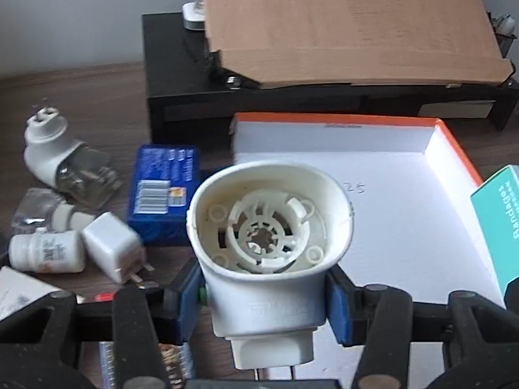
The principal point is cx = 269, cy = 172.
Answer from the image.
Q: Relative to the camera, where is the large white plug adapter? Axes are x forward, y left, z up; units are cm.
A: (13.3, -0.2, -1.7)
